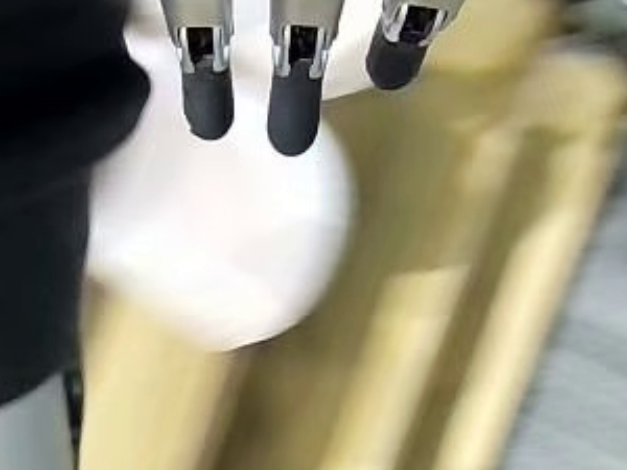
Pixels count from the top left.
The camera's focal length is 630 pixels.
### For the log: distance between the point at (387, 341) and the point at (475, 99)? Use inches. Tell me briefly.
Close to 5.8 in.

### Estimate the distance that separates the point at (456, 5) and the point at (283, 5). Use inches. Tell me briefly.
That's roughly 1.4 in.

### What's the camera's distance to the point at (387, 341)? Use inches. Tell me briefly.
It's 15.1 in away.

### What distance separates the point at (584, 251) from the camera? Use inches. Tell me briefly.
It's roughly 23.1 in from the lens.

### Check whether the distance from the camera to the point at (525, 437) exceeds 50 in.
Nope

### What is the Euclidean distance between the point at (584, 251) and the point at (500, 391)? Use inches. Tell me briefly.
Just about 6.0 in.

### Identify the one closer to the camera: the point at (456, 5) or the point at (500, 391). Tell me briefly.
Looks like the point at (456, 5).

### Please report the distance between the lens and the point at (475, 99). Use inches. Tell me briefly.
Roughly 13.9 in from the viewpoint.

